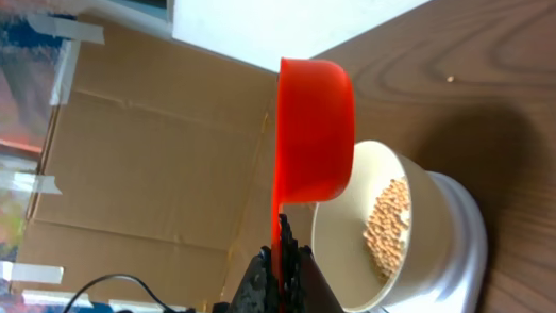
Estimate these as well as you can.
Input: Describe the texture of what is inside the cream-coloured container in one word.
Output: Grainy
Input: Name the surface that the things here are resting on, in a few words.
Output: A brown wooden tabletop
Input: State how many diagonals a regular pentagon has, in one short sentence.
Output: A regular pentagon has five diagonals.
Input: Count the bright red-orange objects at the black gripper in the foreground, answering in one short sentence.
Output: There is one bright red-orange object at the gripper.
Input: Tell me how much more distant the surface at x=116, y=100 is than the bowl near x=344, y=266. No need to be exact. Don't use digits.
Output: Sixty centimetres
